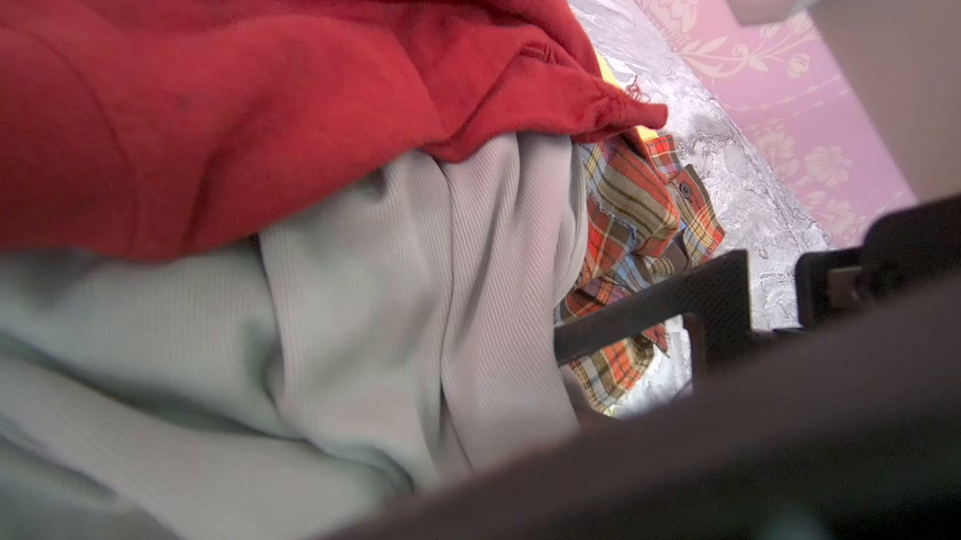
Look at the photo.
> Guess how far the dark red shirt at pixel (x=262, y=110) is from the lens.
0.075 metres
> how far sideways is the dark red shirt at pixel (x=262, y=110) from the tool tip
left 0.050 metres
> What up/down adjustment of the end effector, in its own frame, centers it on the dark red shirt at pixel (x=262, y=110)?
up 0.085 metres
